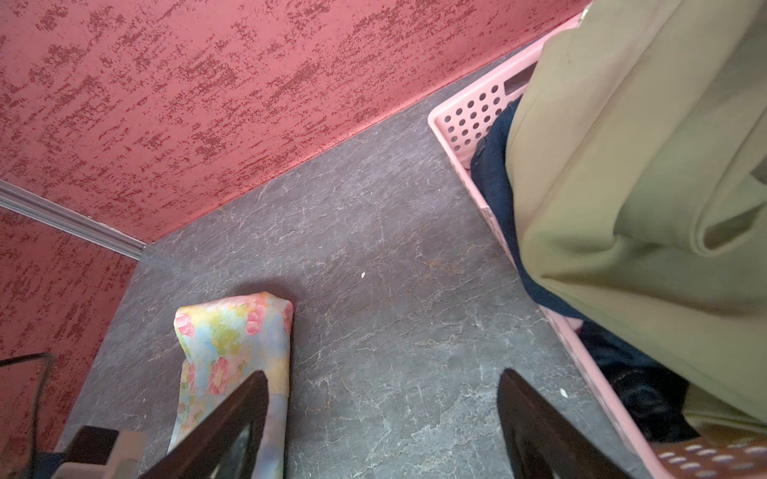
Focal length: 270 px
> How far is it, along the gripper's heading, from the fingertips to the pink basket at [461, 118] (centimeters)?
The pink basket at [461, 118] is 29.0 cm ahead.
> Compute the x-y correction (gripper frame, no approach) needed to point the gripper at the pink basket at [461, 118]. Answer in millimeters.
You'd move 99 mm right and 60 mm up.
